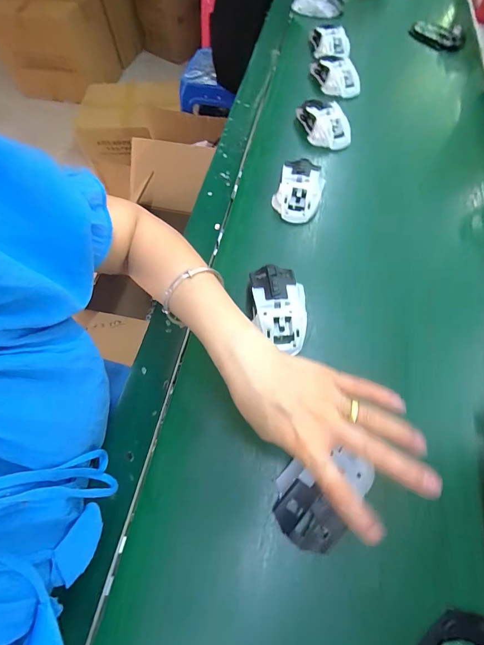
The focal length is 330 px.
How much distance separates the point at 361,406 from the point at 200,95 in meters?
1.248

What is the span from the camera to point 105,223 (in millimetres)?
273

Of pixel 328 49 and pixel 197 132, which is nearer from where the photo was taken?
pixel 328 49

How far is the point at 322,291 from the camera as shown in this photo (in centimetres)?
59.2

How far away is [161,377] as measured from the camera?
36.1cm

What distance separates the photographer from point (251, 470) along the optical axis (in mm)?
354

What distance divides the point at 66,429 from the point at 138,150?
2.830 feet

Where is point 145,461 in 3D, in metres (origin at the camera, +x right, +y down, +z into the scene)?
(-0.095, 0.137, 0.328)

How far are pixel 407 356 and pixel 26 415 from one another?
1.766 ft

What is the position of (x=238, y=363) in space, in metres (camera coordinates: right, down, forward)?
(-0.003, 0.032, 0.260)

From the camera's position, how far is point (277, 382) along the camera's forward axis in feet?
0.831

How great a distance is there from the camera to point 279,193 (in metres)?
0.449

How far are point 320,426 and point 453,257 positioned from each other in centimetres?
43.4

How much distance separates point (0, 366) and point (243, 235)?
33.6cm

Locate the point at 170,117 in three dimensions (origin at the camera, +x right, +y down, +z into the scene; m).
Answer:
(-0.255, -0.737, 1.149)

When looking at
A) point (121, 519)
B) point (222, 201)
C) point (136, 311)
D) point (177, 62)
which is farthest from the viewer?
point (177, 62)

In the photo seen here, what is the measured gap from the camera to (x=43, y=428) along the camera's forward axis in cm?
21.5

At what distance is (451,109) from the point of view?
2.008ft

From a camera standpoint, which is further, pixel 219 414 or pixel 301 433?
pixel 219 414

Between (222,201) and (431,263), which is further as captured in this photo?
(431,263)

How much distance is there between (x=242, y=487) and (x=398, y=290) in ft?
1.426

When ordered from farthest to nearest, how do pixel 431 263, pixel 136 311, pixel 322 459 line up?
1. pixel 136 311
2. pixel 431 263
3. pixel 322 459

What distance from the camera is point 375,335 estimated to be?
0.602 meters
